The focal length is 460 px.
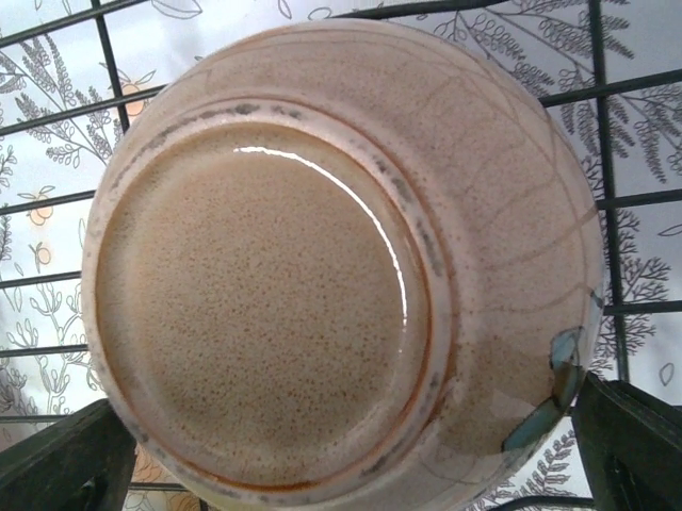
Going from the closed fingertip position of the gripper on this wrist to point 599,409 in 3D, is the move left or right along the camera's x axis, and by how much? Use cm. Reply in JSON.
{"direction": "right", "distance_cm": 4.7}

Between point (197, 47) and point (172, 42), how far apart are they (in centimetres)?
1.0

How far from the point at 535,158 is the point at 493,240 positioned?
0.017 m

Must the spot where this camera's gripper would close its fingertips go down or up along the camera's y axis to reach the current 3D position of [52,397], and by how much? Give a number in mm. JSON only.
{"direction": "down", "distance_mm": 28}

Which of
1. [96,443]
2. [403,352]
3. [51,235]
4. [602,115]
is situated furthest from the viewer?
[51,235]

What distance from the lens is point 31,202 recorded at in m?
0.186

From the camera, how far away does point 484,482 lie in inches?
2.83

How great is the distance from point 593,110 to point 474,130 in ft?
0.271

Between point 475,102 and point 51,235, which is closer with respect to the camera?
point 475,102

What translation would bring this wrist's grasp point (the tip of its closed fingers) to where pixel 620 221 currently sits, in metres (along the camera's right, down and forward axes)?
(0.077, -0.044, 0.033)

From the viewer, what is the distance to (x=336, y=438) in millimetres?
64

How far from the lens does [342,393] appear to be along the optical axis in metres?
0.063

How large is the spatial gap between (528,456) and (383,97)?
61mm

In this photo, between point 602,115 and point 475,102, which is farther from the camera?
point 602,115

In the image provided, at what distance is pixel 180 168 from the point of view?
2.58 inches

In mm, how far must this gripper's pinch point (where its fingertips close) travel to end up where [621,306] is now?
89

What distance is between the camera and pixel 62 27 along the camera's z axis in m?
0.169

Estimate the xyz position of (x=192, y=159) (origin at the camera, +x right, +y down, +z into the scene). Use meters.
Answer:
(-0.021, -0.014, 0.065)

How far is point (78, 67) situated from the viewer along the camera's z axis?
17.0 cm

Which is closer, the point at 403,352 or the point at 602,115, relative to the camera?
the point at 403,352

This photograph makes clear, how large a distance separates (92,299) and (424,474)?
59 millimetres

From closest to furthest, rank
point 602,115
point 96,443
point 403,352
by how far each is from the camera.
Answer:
point 403,352, point 96,443, point 602,115

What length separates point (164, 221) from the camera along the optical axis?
0.225 feet

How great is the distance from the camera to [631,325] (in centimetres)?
13.1

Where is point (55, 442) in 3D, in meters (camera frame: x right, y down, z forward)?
(-0.044, 0.029, 0.070)

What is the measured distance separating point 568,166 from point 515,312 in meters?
0.028

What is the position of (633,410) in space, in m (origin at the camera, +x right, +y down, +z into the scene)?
(0.050, 0.026, 0.076)
